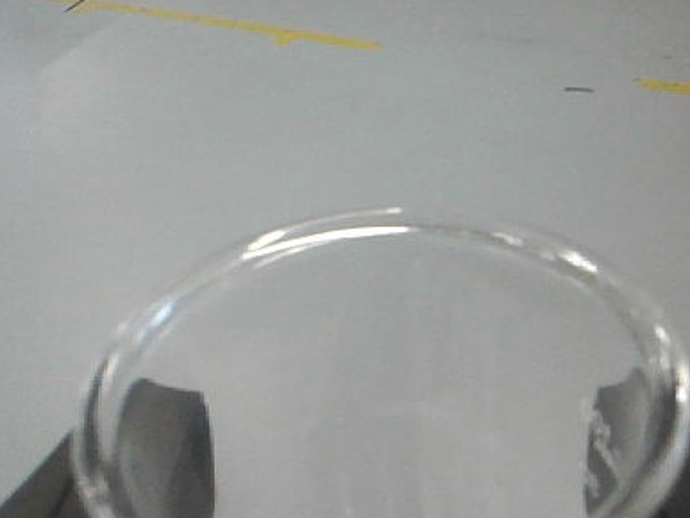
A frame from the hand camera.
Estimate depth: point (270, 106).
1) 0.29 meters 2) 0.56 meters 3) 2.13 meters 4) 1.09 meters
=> 3
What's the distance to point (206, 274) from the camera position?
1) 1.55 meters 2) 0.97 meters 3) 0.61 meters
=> 1
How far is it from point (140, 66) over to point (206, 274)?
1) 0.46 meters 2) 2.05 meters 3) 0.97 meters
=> 3
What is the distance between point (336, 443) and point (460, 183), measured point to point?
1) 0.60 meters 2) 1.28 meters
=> 2
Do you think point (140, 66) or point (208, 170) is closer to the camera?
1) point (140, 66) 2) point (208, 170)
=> 2
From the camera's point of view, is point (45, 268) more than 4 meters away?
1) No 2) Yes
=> 1
